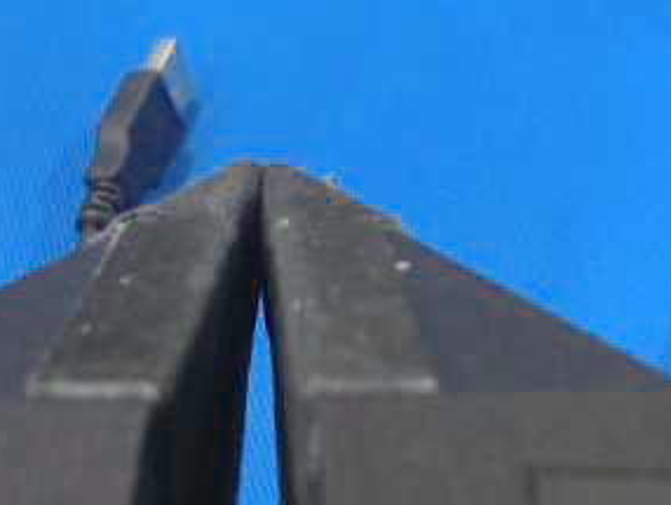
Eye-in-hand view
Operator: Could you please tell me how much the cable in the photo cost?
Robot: I'm sorry, but I can't tell its price from a photo.
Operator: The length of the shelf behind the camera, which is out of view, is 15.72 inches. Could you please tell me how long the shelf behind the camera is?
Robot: 15.72 inches
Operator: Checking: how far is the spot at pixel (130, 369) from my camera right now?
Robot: Somewhere near 8.7 cm.
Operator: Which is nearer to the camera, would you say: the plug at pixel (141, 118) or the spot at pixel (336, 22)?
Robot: The plug at pixel (141, 118) is closer to the camera.
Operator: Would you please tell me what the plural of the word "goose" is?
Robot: The plural of "goose" is "geese".
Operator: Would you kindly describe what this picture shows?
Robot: Two dark gripper jaws point over a bright blue surface, with a black USB-style plug lying beyond them on the left.
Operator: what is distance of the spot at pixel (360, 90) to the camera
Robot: It's 30.9 cm away.
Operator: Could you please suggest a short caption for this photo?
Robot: Dark gripper jaws over a blue surface
